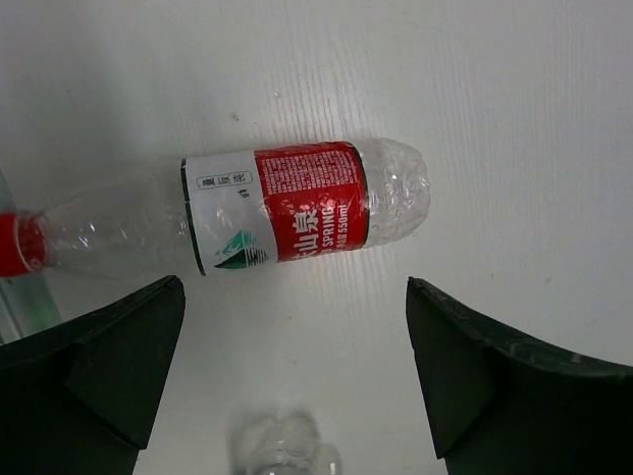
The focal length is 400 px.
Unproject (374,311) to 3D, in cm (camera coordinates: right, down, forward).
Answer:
(4.1, 5.3, 28.7)

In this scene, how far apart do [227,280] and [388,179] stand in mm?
121

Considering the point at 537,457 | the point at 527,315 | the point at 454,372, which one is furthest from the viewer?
the point at 527,315

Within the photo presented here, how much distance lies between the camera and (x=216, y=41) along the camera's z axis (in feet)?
0.738

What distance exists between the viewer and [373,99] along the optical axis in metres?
0.253

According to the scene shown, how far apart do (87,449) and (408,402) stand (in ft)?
0.887

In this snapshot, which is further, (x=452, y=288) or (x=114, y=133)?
(x=452, y=288)

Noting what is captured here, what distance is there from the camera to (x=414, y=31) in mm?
249

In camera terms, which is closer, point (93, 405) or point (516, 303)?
point (93, 405)

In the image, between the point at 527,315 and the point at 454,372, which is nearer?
the point at 454,372

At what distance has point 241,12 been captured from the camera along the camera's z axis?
22.4 centimetres

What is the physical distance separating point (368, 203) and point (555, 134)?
17.7cm

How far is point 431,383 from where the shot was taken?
119 mm

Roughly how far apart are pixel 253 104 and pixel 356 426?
24.4cm

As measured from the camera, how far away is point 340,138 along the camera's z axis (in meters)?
0.253

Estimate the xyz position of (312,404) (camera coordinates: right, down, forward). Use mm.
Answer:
(-3, 123, 292)

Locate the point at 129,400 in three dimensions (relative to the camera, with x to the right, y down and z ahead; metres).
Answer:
(-0.050, 0.043, 0.104)

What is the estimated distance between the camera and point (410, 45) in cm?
25.0

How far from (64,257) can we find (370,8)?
0.737 feet

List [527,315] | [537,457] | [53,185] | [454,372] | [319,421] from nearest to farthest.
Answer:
[537,457] < [454,372] < [53,185] < [319,421] < [527,315]

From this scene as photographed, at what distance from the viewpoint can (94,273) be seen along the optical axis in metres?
0.230

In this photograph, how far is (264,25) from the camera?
0.229 meters

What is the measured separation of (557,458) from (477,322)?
3.8 cm
